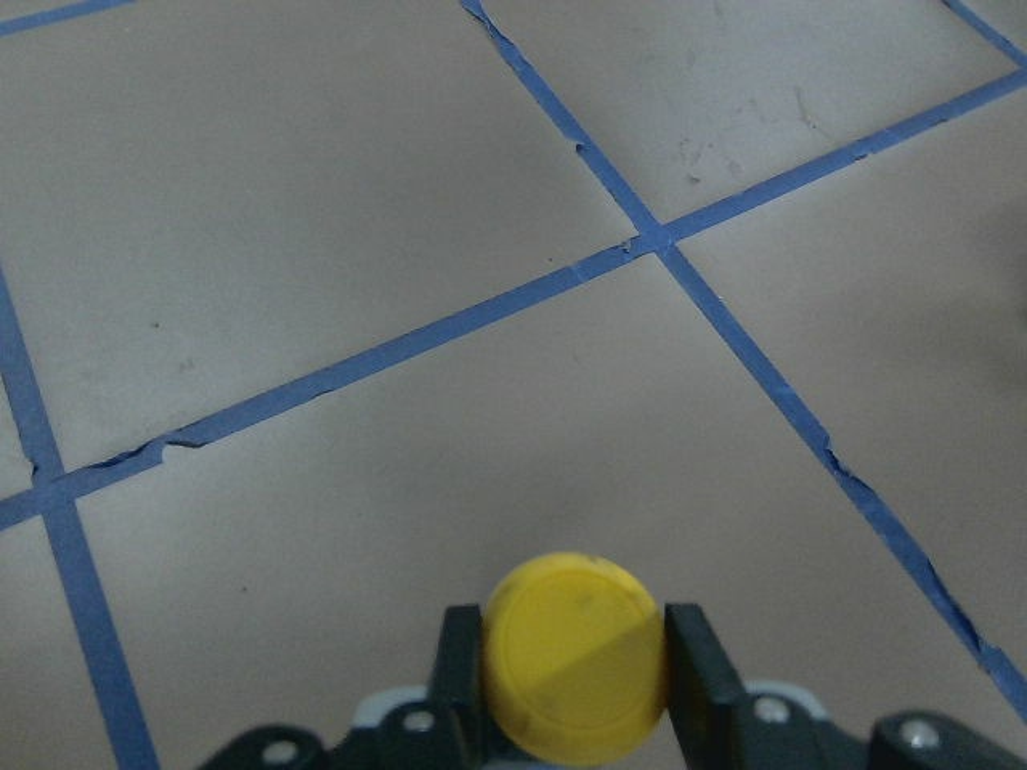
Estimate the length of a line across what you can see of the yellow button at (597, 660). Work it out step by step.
Actual size: about 3.4 cm
Edge pixels: (483, 660), (665, 660)
Apparent size = 665 - 483 = 182 px
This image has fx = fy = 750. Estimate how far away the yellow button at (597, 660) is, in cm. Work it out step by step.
Distance from the camera = focal length * actual size / apparent size = 750 * 3.4 / 182 = 14.0 cm
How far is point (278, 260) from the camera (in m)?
0.29
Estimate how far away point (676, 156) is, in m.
0.33
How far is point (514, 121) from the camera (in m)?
0.34
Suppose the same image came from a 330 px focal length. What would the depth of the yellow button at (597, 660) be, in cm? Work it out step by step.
Distance from the camera = focal length * actual size / apparent size = 330 * 3.4 / 182 = 6.2 cm
